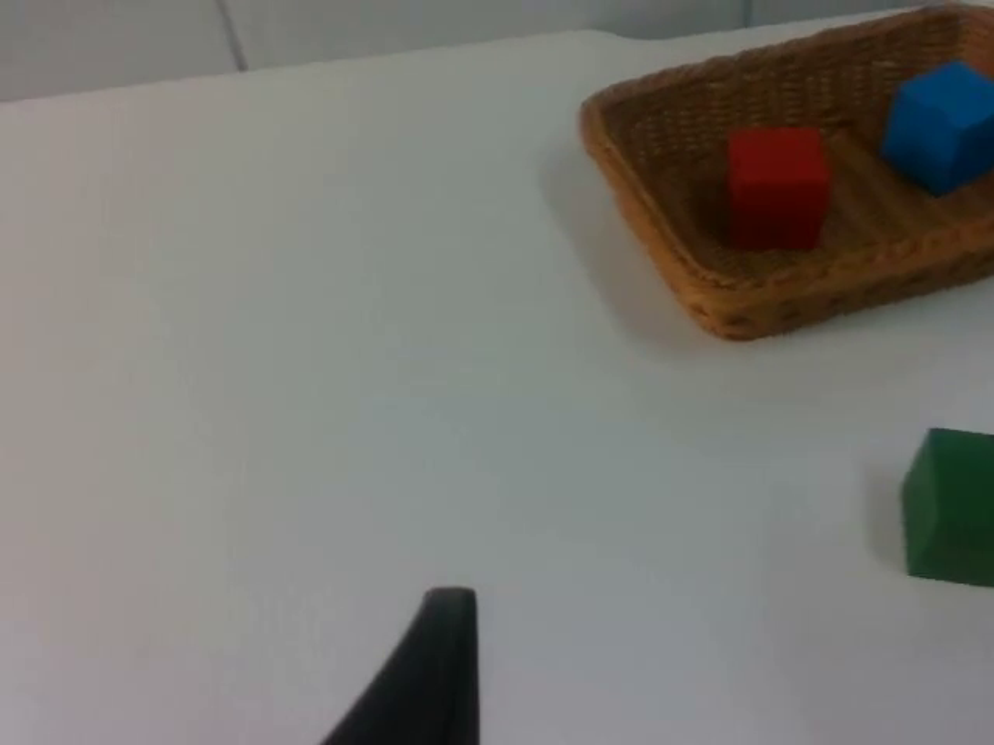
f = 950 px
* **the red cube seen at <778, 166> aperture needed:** 2.0in
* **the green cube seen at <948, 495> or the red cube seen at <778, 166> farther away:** the red cube
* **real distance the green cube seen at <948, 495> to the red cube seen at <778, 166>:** 8.3in
